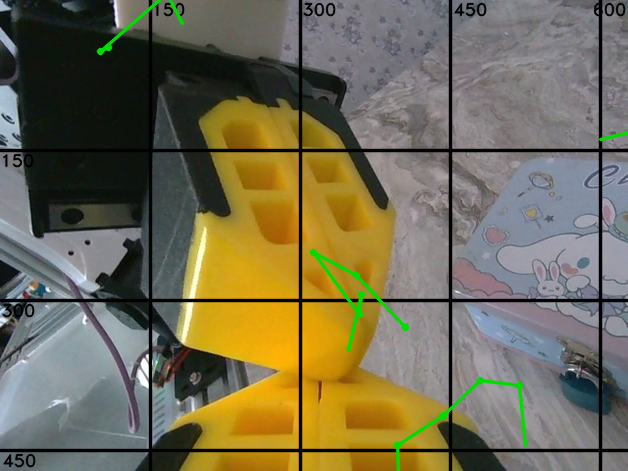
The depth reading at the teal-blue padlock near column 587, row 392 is 22.2 centimeters.
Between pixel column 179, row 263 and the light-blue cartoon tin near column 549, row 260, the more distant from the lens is the light-blue cartoon tin near column 549, row 260.
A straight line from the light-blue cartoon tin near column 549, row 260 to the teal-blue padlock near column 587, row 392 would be 7.9 centimeters long.
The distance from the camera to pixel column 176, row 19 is 9.8 centimeters.
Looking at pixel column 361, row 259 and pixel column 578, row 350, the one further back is pixel column 578, row 350.
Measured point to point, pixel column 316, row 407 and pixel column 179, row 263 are 3.9 centimeters apart.
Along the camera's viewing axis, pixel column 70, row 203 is 11.4 centimeters out.
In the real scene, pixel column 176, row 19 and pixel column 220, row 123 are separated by 3.9 centimeters, point to point.
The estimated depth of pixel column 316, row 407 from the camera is 6.9 centimeters.
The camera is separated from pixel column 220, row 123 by 8.3 centimeters.
